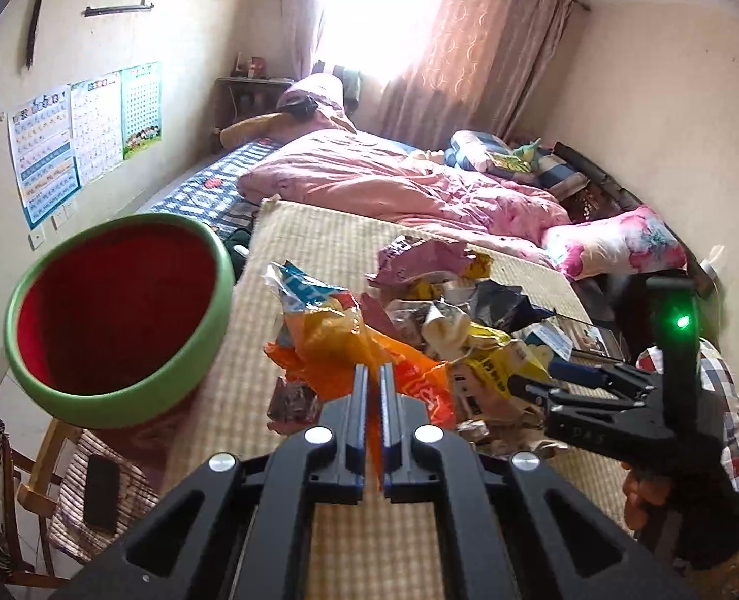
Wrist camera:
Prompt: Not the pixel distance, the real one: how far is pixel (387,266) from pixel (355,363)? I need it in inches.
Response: 8.4

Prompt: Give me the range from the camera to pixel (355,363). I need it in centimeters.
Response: 13.7

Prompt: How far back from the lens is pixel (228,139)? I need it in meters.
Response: 1.536

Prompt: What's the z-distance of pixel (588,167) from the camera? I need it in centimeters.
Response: 156.2

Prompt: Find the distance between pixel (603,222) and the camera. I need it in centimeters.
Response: 108.2

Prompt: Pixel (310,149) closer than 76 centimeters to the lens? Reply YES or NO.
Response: NO

